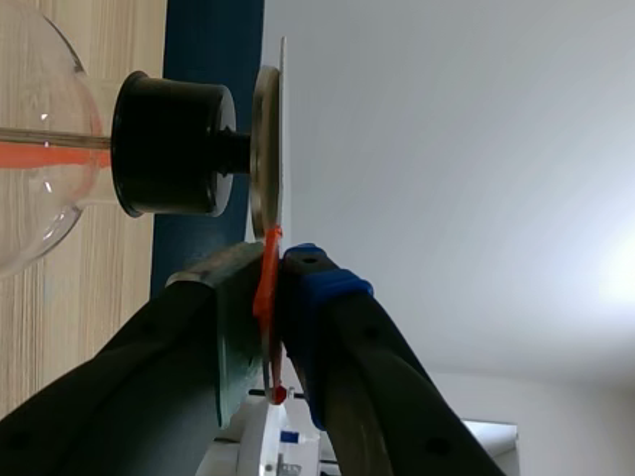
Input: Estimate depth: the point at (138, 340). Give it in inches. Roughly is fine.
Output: Looks like 3 inches.
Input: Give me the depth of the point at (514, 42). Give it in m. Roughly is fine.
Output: Looks like 1.03 metres.
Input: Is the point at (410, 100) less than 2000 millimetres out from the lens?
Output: Yes.
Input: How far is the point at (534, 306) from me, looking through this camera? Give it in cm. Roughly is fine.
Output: 188 centimetres.
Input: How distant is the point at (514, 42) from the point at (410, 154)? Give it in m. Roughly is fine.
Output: Roughly 0.36 metres.
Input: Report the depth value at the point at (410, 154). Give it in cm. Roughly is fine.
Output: Around 132 centimetres.
